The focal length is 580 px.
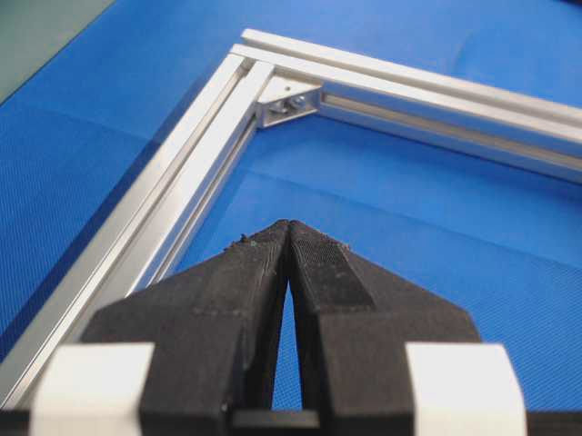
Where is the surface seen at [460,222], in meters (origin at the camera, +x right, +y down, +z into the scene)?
(0.095, 0.004, 0.304)

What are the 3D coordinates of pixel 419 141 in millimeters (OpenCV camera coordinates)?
(83, -44, 345)

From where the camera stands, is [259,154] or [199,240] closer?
[199,240]

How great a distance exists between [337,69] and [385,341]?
0.296m

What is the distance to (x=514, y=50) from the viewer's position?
1.360ft

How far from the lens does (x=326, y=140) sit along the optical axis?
13.48 inches

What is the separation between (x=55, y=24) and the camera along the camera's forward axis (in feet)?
1.351

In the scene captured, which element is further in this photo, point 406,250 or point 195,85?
point 195,85

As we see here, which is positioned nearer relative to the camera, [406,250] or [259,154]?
[406,250]

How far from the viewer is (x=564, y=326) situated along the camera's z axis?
0.874ft

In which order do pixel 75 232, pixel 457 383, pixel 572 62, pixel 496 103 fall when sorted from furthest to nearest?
pixel 572 62 → pixel 496 103 → pixel 75 232 → pixel 457 383

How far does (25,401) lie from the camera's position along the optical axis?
0.700ft

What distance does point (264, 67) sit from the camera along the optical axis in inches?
13.81

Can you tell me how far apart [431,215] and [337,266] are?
0.218m

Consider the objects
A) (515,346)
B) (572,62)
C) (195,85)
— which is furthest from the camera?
(572,62)

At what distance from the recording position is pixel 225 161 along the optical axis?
319 millimetres

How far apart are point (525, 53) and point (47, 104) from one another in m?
0.327

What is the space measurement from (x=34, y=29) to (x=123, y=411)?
40.9cm

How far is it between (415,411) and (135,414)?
1.15 inches

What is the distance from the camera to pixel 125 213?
0.891 ft

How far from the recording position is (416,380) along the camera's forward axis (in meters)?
0.063

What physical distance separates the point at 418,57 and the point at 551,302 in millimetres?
201

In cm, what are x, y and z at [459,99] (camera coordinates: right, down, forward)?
(10.1, -6.5, 32.7)
